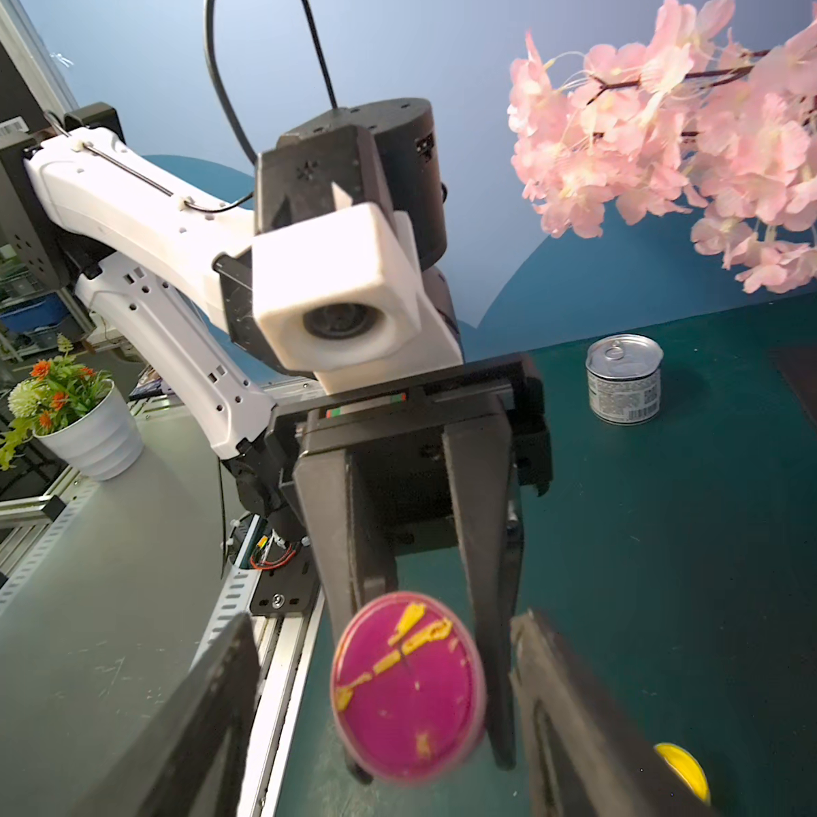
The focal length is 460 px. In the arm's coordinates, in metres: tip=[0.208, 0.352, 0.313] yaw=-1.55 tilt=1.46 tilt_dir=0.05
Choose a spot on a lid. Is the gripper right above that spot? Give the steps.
Lid: pixel (406, 687)
Going straight down, the gripper lands at: (385, 653)
Error right in the picture ≈ 0.004 m
Error up in the picture ≈ -0.005 m
Picture right, in the arm's axes = (cos(yaw), sin(yaw)) = (cos(-1.55), sin(-1.55)) = (0.021, -1.000)
Picture up, in the arm's axes = (-sin(yaw), cos(yaw)) = (1.000, 0.021)
Move = error right × picture right + error up × picture up = 0.004 × (0.021, -1.000) + (-0.005) × (1.000, 0.021) = (-0.005, -0.004) m
Target = tip + move = (0.208, 0.352) + (-0.005, -0.004) = (0.203, 0.348) m
Length of the move = √((-0.005)² + (-0.004)²) = 0.006 m
Lined up (within 0.02 m)? 0.006 < 0.02, so yes
